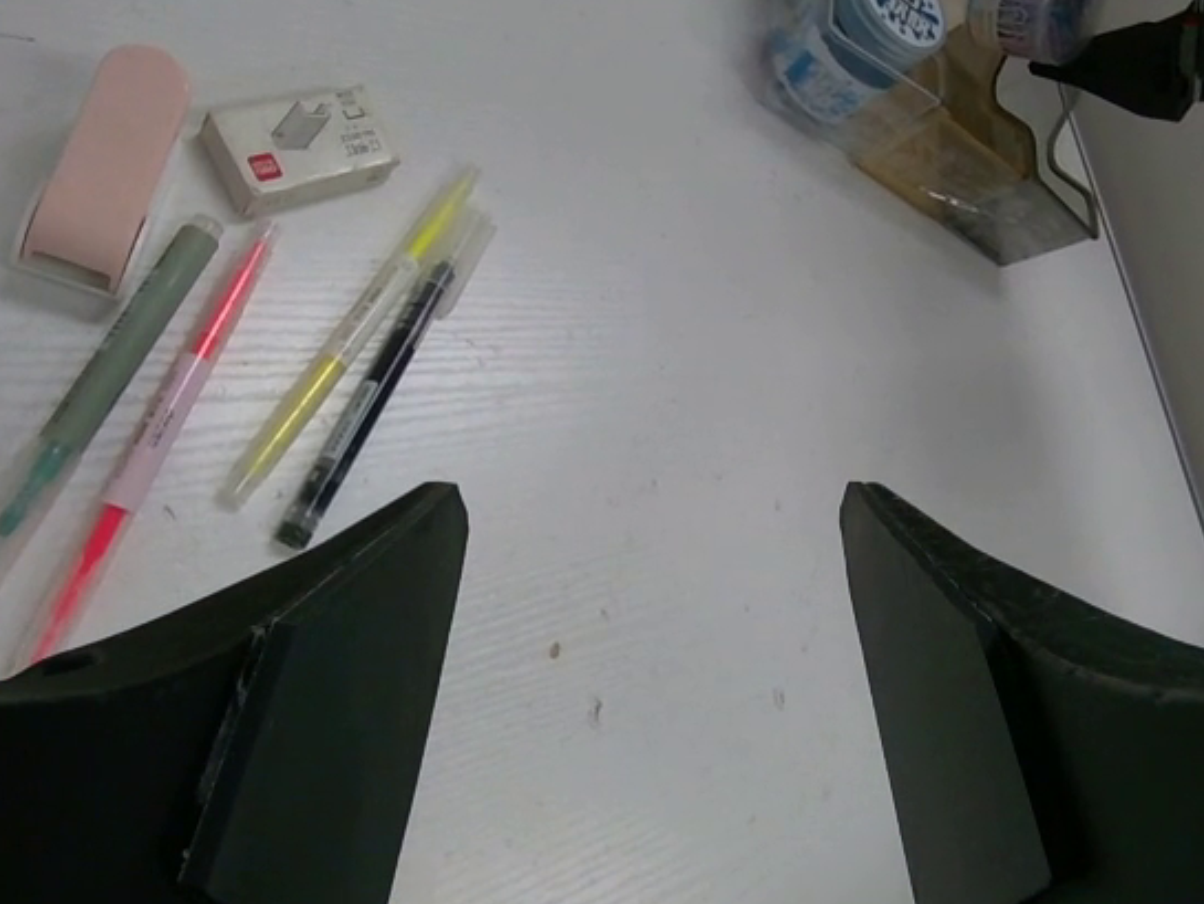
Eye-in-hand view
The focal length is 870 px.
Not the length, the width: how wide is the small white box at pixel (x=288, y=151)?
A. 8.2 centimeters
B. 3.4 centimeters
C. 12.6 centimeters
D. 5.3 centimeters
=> B. 3.4 centimeters
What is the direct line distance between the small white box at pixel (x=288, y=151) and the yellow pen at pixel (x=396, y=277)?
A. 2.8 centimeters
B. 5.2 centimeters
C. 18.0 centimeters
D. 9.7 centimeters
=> B. 5.2 centimeters
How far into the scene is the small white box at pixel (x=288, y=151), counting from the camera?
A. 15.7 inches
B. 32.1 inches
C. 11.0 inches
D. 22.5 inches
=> C. 11.0 inches
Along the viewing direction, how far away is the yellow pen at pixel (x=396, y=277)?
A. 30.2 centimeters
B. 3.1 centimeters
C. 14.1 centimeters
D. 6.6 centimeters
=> A. 30.2 centimeters
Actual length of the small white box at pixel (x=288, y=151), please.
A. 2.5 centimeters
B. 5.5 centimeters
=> B. 5.5 centimeters
